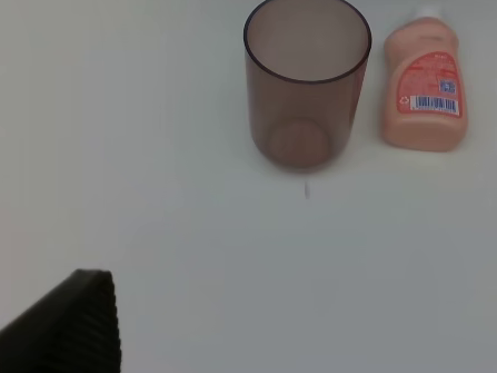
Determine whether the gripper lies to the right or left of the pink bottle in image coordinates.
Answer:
left
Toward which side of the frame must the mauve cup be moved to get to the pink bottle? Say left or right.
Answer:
right
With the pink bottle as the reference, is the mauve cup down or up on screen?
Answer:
up
